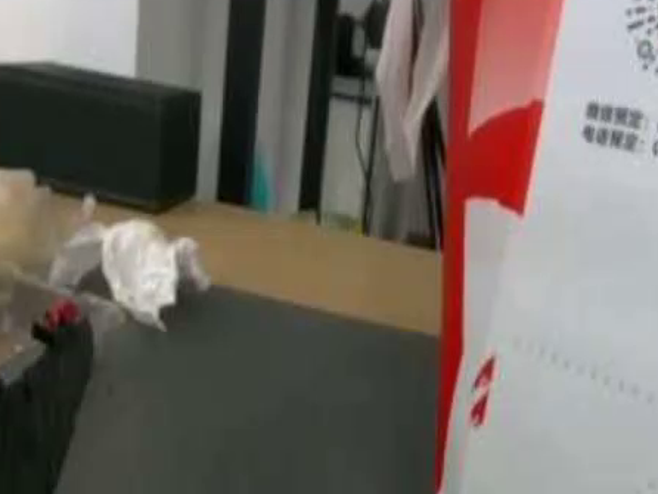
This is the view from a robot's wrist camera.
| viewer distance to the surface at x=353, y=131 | 204.7 centimetres |
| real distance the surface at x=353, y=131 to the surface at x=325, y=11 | 57.2 centimetres |
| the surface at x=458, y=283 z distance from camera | 30.5 centimetres |
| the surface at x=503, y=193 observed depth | 27.5 centimetres |
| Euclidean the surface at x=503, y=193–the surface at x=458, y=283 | 4.2 centimetres |
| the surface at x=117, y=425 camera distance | 38.5 centimetres |
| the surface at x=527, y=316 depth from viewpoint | 26.5 centimetres |
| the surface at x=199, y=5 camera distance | 104.1 centimetres |
